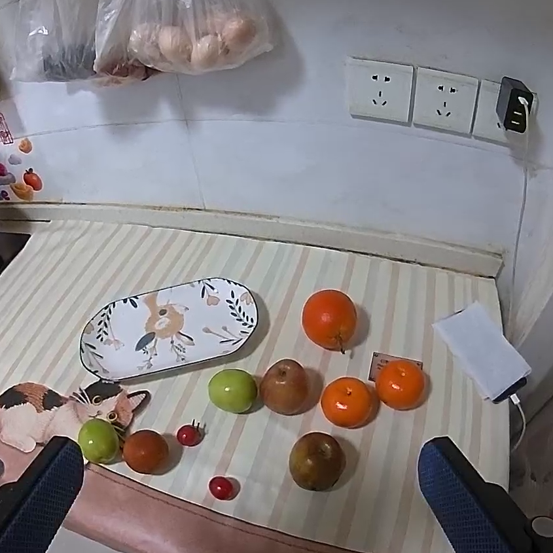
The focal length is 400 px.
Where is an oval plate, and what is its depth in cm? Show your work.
Location: (200, 321)
Edges: (80, 349), (256, 308)
Span in the image = sqrt((256 - 80)**2 + (349 - 308)**2) = 181 px
Physical span ~ 27.8 cm
Distance from the camera = focal length * physical span / span in the image = 400 * 27.8 / 181 = 61.4 cm
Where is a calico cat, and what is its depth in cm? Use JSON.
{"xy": [29, 412], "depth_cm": 54.1}
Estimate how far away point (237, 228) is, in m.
0.74
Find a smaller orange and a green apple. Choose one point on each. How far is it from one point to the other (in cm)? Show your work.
Smaller orange: pixel (400, 380), depth ~ 47.4 cm
Green apple: pixel (233, 389), depth ~ 48.9 cm
Offset across the image ~ 20.8 cm
Depth offset = 48.9 - 47.4 = 1.5 cm
Distance = sqrt(offset across the image**2 + depth offset**2) = sqrt(20.8**2 + 1.5**2) = 20.9 cm
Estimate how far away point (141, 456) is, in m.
0.44
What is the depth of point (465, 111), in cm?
43.5
